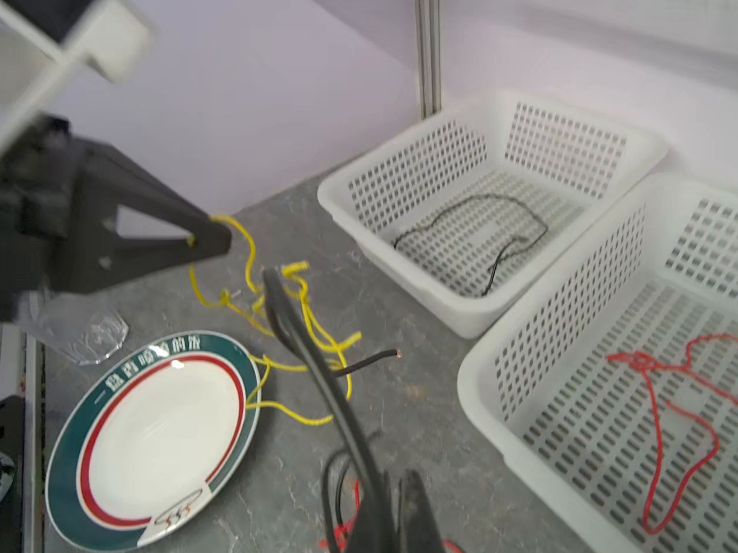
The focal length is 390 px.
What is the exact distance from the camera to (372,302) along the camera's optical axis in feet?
1.577

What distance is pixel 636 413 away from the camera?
339 millimetres

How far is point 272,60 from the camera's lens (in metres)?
0.614

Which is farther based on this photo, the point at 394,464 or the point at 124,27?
the point at 394,464

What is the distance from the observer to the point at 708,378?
0.346 m

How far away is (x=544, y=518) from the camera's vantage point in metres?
0.308

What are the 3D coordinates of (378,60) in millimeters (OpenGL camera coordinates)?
(20, 367, -706)

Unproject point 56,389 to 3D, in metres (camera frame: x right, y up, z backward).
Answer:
(-0.357, -0.121, -0.474)

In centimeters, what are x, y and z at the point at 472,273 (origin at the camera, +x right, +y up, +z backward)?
(12.9, 0.4, -47.5)

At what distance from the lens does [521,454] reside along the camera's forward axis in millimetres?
242

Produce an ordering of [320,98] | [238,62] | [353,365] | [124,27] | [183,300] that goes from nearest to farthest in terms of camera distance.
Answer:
[124,27] < [353,365] < [183,300] < [238,62] < [320,98]

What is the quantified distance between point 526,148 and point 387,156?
0.733 ft

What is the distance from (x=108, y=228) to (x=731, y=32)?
55.3 cm

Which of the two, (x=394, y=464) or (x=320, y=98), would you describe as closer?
(x=394, y=464)

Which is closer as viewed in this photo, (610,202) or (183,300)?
(610,202)

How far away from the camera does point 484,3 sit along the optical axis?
594 mm

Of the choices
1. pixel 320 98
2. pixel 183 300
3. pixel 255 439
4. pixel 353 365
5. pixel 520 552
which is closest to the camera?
pixel 520 552

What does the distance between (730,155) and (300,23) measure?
591mm

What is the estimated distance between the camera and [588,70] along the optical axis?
497mm

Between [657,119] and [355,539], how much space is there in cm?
56.0

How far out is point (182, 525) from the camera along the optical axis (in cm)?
33.2

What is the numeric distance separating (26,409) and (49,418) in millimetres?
36

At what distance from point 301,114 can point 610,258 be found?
529 mm
